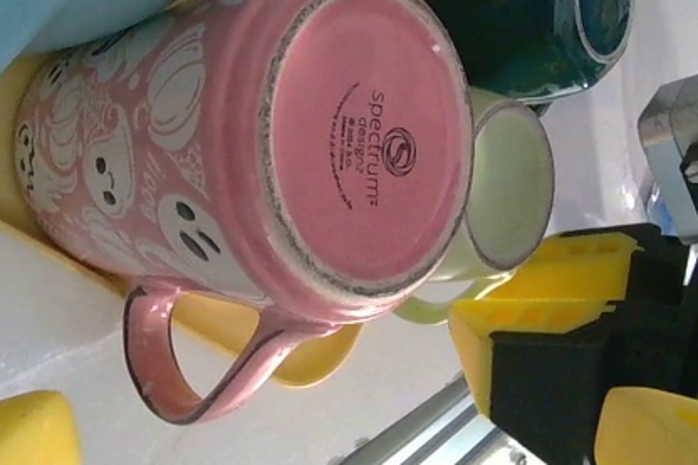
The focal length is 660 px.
A scanner reads this picture one horizontal line at a time, beginning with the top line. Which of the pink mug at <260, 148> or the dark teal ceramic mug at <532, 0> does it reach first?
Answer: the dark teal ceramic mug
Bucketing x into two bins where bin 0 is the left half, which does the dark teal ceramic mug at <532, 0> fall in, column 0 or column 1?
Answer: column 1
Pushing the dark teal ceramic mug at <532, 0> rightward: does that bring it nearer the image centre?
Answer: no
